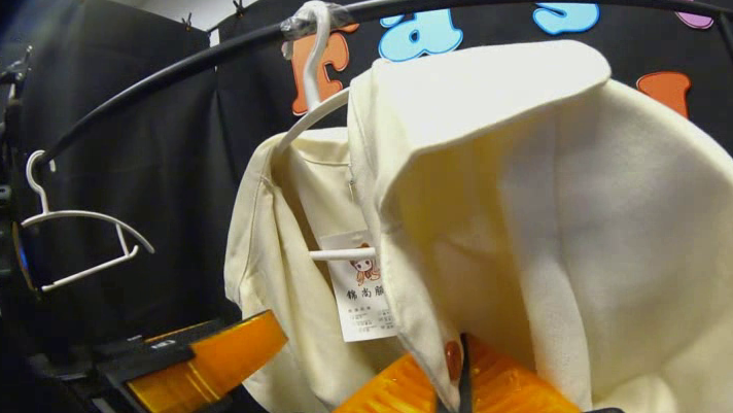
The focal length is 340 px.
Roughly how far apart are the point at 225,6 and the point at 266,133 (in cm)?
76.9

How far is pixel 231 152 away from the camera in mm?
1154

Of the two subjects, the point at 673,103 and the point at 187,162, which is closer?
the point at 673,103

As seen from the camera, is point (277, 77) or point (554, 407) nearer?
point (554, 407)

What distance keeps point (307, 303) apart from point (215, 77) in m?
1.242

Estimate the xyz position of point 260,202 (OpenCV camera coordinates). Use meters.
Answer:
(-0.085, -0.003, 0.255)

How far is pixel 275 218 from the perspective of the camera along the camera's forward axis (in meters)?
0.258

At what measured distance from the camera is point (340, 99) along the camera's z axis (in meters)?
0.184

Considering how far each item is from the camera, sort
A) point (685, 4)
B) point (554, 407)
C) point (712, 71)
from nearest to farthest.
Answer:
point (554, 407) → point (685, 4) → point (712, 71)

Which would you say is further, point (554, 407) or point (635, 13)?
point (635, 13)

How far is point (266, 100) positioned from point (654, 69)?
1183 mm

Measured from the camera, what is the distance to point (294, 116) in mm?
993

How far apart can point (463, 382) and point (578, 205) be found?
8.6cm

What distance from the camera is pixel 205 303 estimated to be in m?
1.135

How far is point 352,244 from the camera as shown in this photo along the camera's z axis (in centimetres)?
25.0

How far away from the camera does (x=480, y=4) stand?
191 mm

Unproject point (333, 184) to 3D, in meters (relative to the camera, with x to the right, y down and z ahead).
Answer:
(-0.028, -0.020, 0.269)

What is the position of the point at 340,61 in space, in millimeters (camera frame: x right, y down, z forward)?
(-99, -480, 893)

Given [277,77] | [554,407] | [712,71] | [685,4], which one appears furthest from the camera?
[277,77]

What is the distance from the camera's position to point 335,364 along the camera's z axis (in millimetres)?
235

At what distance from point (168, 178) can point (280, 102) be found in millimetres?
488

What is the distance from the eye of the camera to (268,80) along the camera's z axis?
1033mm

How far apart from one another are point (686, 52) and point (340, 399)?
42.70 inches
